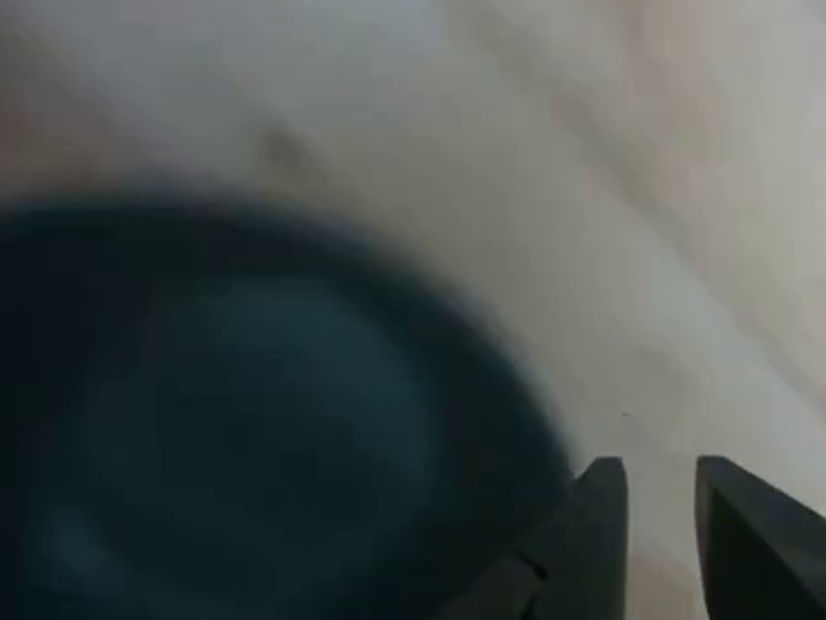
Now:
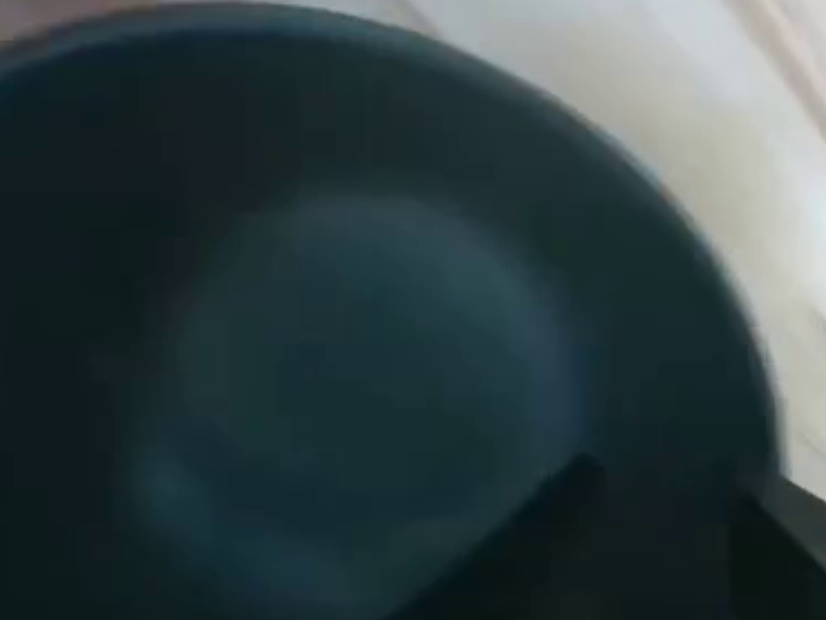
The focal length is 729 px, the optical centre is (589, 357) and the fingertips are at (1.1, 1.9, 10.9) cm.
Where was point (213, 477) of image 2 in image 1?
[112, 536]
